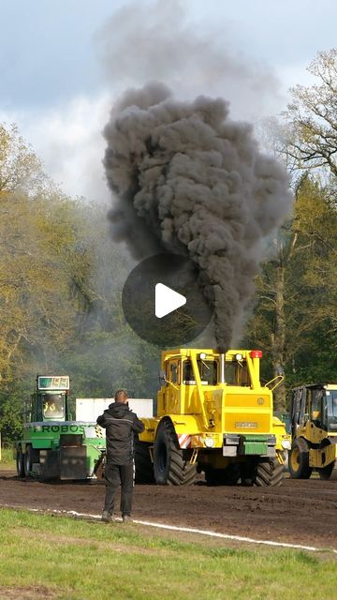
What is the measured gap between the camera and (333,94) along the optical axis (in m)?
47.9

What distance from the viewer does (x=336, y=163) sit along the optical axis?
48250mm

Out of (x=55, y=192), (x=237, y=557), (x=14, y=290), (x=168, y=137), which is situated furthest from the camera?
(x=55, y=192)

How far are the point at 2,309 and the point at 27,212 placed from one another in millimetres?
5324

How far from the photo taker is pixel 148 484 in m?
26.3

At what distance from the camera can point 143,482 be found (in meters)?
26.7

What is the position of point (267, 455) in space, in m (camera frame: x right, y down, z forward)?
(2.15, 3.37, 24.55)

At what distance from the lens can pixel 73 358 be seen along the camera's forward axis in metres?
54.2

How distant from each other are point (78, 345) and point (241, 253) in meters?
27.9

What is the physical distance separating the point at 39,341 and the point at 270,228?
2281 centimetres

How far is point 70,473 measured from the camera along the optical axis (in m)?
29.6

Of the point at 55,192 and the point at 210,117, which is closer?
the point at 210,117

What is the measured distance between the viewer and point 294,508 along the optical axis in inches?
725

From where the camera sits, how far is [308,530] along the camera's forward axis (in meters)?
14.9

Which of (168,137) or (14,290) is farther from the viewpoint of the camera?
(14,290)

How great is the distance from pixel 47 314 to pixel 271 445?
86.8 ft

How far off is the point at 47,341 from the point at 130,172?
75.2ft

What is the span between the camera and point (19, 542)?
1310 centimetres

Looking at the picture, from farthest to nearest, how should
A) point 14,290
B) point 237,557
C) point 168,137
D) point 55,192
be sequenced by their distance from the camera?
1. point 55,192
2. point 14,290
3. point 168,137
4. point 237,557

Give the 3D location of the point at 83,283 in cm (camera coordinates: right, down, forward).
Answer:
(-420, -81, 5588)

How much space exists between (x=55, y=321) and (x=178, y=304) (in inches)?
711

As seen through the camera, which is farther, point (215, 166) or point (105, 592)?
point (215, 166)

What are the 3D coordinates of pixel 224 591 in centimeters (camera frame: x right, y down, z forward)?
(49, 254, 986)
